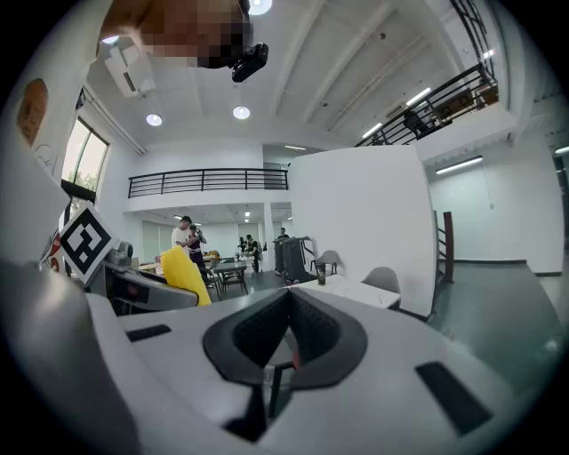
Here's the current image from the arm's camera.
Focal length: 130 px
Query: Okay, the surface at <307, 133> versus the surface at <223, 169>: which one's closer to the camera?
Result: The surface at <223, 169>.
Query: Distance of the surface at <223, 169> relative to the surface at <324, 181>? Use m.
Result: Approx. 3.54 m.
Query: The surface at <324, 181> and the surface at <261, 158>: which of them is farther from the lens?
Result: The surface at <261, 158>.
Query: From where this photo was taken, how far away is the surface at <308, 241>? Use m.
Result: Approx. 3.17 m.
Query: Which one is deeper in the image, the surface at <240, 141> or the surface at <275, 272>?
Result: The surface at <240, 141>.
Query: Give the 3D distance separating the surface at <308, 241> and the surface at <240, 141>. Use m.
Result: Approx. 4.62 m.
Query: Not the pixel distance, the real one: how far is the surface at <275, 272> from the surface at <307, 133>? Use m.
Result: Approx. 6.02 m.
